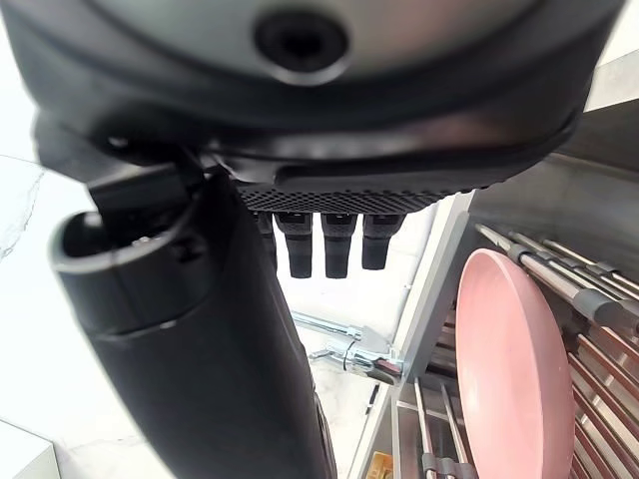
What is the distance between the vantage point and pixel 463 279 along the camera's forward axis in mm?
330

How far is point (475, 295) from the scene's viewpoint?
31.9cm

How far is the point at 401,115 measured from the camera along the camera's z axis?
0.148ft

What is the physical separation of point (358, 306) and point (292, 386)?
0.544 metres

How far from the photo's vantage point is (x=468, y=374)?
12.36 inches

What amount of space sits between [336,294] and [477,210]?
0.337 m

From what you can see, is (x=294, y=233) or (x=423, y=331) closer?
(x=294, y=233)

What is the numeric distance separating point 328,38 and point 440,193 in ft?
0.135

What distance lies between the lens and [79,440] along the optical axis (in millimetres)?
764

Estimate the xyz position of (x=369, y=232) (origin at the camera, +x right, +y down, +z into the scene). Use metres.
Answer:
(0.026, -0.010, 0.153)

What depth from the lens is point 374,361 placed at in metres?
0.510

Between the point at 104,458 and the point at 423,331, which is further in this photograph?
the point at 104,458

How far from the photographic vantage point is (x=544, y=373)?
14.8 cm

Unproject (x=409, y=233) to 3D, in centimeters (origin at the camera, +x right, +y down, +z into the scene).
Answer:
(16.6, -3.2, 54.5)

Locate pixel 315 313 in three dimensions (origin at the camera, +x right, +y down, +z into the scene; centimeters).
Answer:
(-0.7, 13.1, 62.2)

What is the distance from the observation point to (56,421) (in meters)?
0.762

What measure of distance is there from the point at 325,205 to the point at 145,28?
6.1 centimetres

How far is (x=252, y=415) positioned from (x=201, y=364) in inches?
0.64

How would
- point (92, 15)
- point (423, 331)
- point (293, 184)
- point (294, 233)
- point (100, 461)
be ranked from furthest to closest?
point (100, 461), point (423, 331), point (294, 233), point (293, 184), point (92, 15)

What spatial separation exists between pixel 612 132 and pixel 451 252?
0.637 feet

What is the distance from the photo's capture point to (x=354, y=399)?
67.0cm

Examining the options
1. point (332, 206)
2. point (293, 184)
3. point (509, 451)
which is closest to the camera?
point (293, 184)

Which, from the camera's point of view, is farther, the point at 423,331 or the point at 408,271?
the point at 408,271
